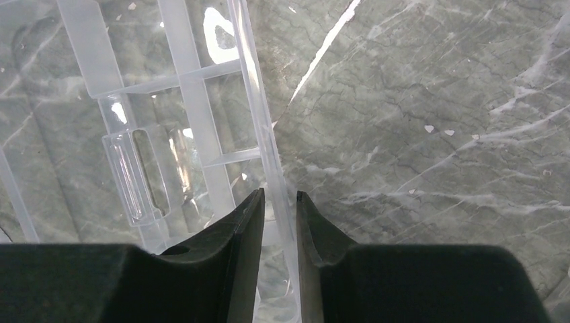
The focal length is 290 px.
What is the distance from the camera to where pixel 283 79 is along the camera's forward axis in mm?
157

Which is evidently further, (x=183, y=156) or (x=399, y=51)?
(x=183, y=156)

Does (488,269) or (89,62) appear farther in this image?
(89,62)

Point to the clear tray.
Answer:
[216, 27]

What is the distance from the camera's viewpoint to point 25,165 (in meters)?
0.189

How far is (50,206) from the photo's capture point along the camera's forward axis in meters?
0.193

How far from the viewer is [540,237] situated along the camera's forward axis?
158mm

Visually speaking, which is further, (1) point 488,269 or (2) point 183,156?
(2) point 183,156

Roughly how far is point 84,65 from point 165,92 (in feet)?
0.170

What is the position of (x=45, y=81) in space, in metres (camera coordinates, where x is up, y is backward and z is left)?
(0.047, -0.174, 0.148)

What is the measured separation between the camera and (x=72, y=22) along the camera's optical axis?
0.165m

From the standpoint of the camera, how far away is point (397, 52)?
148 mm

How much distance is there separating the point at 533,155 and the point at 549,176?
0.57 inches

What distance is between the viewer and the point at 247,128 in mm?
164

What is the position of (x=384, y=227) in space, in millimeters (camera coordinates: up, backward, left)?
(-39, -168, -54)

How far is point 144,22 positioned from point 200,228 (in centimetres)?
12.3

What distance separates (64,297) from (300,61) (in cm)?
14.4

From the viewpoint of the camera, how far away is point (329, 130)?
16.0 cm
